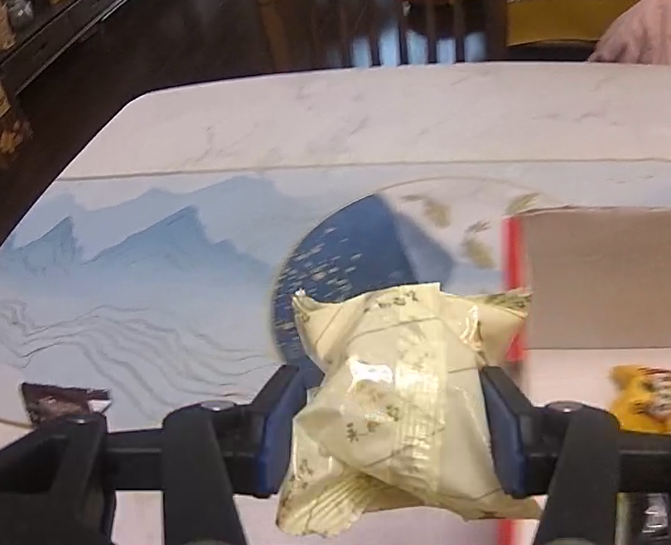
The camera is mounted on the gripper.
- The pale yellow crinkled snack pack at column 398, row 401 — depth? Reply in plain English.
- That's 4.9 inches.
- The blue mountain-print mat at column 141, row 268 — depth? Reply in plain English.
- That's 19.3 inches.
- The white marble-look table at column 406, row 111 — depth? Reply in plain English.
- That's 23.2 inches.
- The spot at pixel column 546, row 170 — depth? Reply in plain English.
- That's 19.3 inches.
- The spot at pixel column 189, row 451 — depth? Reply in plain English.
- That's 3.2 inches.
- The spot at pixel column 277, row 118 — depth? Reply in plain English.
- That's 24.5 inches.
